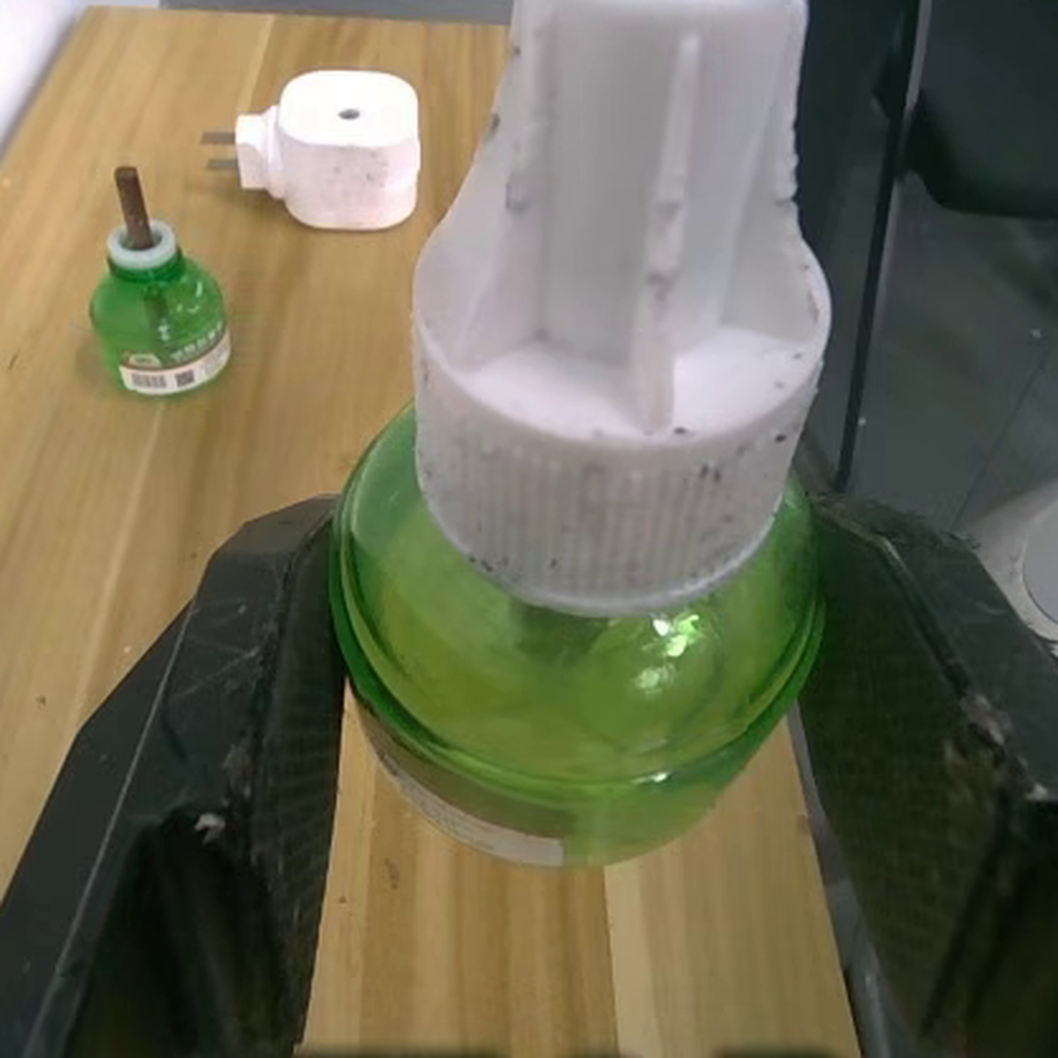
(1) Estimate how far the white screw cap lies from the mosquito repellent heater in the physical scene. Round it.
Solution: ~35 cm
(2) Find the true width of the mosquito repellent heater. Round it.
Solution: ~8 cm
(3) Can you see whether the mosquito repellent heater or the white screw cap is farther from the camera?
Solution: The mosquito repellent heater
